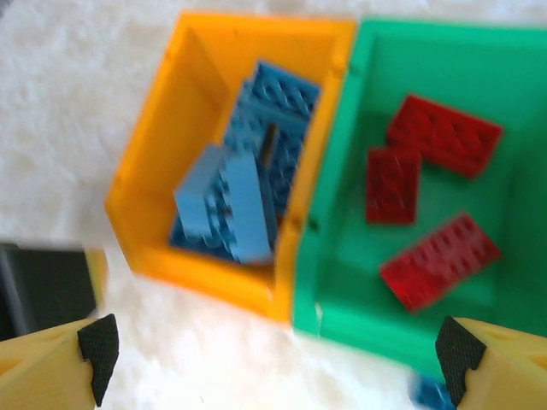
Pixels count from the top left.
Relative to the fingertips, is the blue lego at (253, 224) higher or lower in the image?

Higher

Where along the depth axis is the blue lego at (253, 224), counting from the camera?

Roughly 19.7cm

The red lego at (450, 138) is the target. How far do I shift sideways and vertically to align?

Right 11.3cm, up 2.0cm

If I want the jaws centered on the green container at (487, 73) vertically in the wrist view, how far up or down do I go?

Up 6.0cm

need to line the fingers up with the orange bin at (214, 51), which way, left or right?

Left

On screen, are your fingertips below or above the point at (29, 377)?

Above

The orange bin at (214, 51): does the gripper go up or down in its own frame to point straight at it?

Up

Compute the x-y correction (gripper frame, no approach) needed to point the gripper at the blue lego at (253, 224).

Left 1.2cm, down 2.1cm

